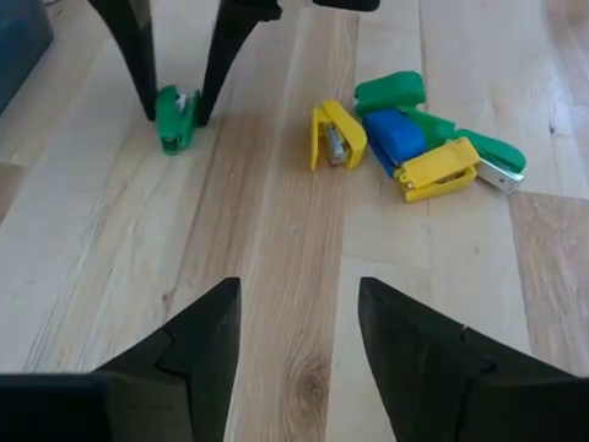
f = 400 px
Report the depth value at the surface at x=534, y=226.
215 millimeters
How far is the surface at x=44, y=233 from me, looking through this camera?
192 millimeters
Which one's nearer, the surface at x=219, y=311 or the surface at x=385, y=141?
the surface at x=219, y=311
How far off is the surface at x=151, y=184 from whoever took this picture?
212 millimeters
